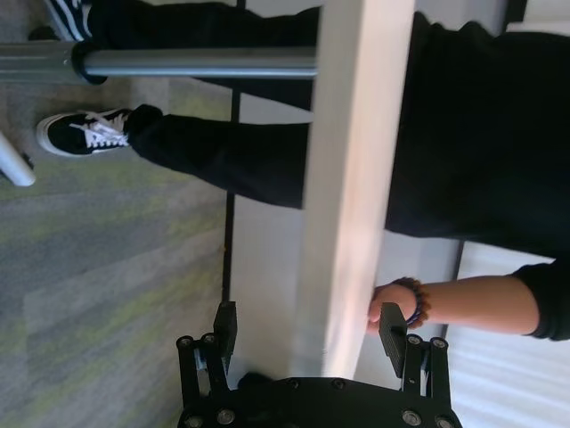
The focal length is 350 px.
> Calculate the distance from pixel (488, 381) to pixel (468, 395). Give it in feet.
0.3
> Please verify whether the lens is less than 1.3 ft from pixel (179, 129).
no
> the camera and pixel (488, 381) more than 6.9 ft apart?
no
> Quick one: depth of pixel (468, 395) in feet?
4.4
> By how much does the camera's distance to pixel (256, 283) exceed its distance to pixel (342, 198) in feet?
5.0
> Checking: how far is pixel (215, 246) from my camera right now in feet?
5.2
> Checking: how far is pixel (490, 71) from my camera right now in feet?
1.7
